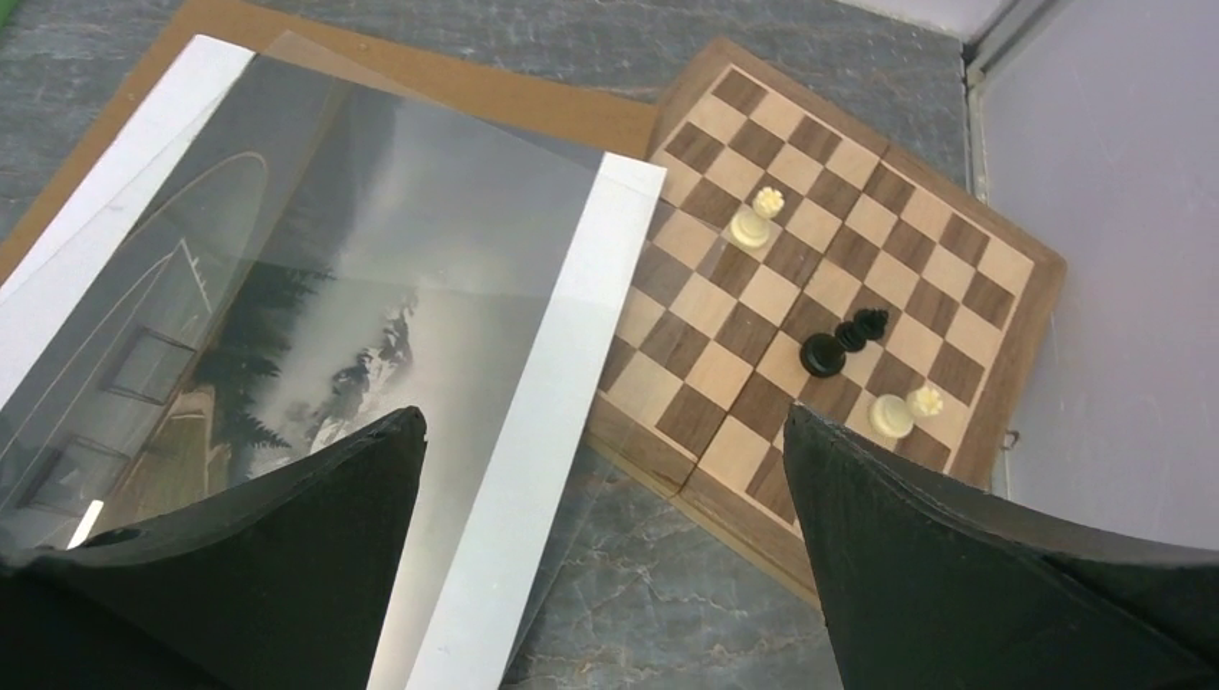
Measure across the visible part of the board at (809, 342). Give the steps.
True size: about 23.1 cm
Endpoints: (648, 240), (993, 458)
Size in the image = sqrt((993 - 648)^2 + (458 - 240)^2) = 408 px
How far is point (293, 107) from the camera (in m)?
0.364
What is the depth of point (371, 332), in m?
0.316
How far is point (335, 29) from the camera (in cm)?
39.3
